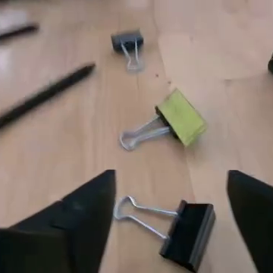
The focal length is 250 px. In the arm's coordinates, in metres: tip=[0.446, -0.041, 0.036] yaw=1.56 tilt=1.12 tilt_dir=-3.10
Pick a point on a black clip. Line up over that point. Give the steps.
Black clip: at (170, 227)
Spot straight below the gripper: (175, 216)
Offset right in the picture ≈ -0.003 m
Offset up in the picture ≈ -0.003 m
Picture right, in the arm's axes = (cos(yaw), sin(yaw)) = (cos(1.56), sin(1.56)) = (0.011, 1.000)
Picture up, in the arm's axes = (-sin(yaw), cos(yaw)) = (-1.000, 0.011)
Move = offset right · picture right + offset up · picture up = -0.003 · (0.011, 1.000) + (-0.003) · (-1.000, 0.011) = (0.003, -0.003) m
New position = tip + move = (0.446, -0.041) + (0.003, -0.003) = (0.449, -0.044) m
Length of the move = √(0.003² + (-0.003)²) = 0.004 m
Lined up to begin with (within 0.02 m)? 0.004 < 0.02, so yes
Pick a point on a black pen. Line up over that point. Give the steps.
Black pen: at (17, 110)
Spot straight below the gripper: (175, 216)
Offset right in the picture ≈ -0.127 m
Offset up in the picture ≈ 0.100 m
Picture right, in the arm's axes = (cos(yaw), sin(yaw)) = (cos(1.56), sin(1.56)) = (0.011, 1.000)
Picture up, in the arm's axes = (-sin(yaw), cos(yaw)) = (-1.000, 0.011)
Move = offset right · picture right + offset up · picture up = -0.127 · (0.011, 1.000) + 0.100 · (-1.000, 0.011) = (-0.101, -0.126) m
New position = tip + move = (0.446, -0.041) + (-0.101, -0.126) = (0.345, -0.167) m
Length of the move = √((-0.101)² + (-0.126)²) = 0.161 m
Lined up to begin with (within 0.02 m)? 0.161 ≥ 0.02, so no
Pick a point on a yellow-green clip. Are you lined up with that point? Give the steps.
Yellow-green clip: at (169, 126)
Spot straight below the gripper: (175, 216)
Offset right in the picture ≈ 0.001 m
Offset up in the picture ≈ 0.070 m
Picture right, in the arm's axes = (cos(yaw), sin(yaw)) = (cos(1.56), sin(1.56)) = (0.011, 1.000)
Picture up, in the arm's axes = (-sin(yaw), cos(yaw)) = (-1.000, 0.011)
Move = offset right · picture right + offset up · picture up = 0.001 · (0.011, 1.000) + 0.070 · (-1.000, 0.011) = (-0.070, 0.002) m
New position = tip + move = (0.446, -0.041) + (-0.070, 0.002) = (0.376, -0.039) m
Length of the move = √((-0.070)² + 0.002²) = 0.070 m
Lined up (within 0.02 m)? 0.070 ≥ 0.02, so no
